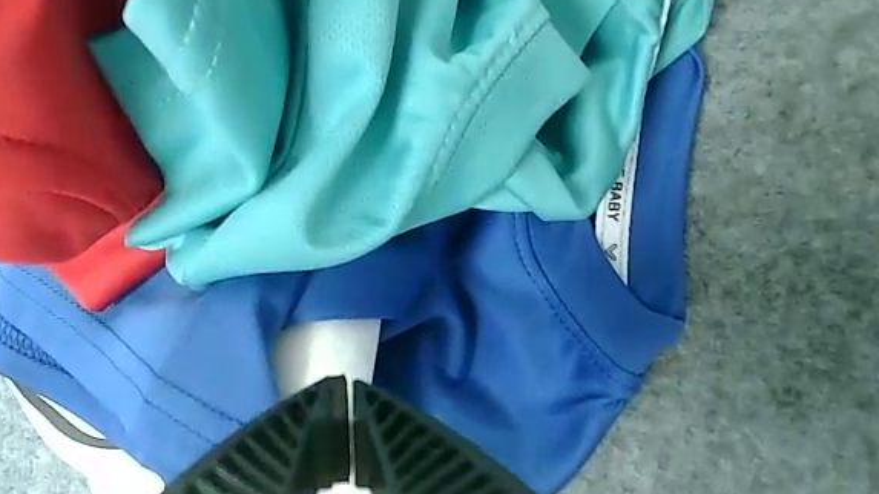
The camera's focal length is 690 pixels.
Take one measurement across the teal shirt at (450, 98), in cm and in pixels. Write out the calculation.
True size ≈ 13.9 cm
Opposite edges: (118, 98), (643, 98)
Size in the image = 643 - 118 = 525 px
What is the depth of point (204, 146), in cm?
16.4
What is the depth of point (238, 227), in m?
0.155
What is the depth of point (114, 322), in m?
0.207
